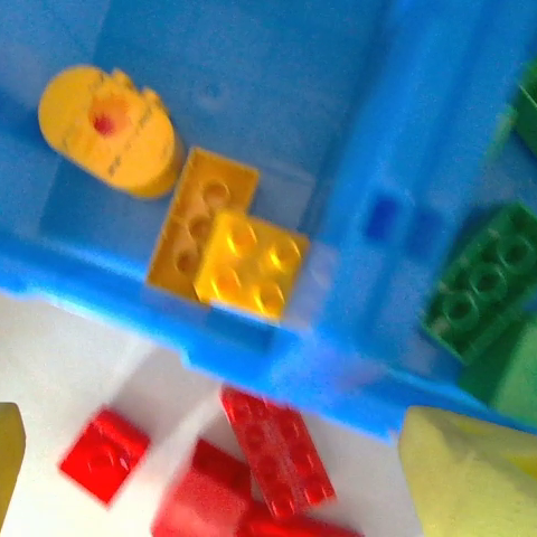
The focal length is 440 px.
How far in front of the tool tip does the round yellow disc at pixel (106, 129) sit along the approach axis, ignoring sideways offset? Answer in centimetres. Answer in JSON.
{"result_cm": 12.1}

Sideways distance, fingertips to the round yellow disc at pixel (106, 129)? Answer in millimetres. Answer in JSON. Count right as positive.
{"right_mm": -45}

